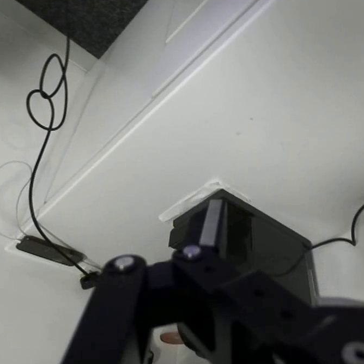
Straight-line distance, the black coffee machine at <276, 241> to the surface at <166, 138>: 34.7 centimetres.
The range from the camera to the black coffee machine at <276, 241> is 82.2 centimetres.
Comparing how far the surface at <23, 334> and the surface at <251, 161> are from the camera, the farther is the surface at <23, 334>.
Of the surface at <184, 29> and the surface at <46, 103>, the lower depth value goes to the surface at <184, 29>.
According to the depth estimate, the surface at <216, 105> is 62.0 centimetres from the camera.
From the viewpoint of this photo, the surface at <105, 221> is 91.5 centimetres away.
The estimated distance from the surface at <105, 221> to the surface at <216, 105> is 43.5 centimetres.
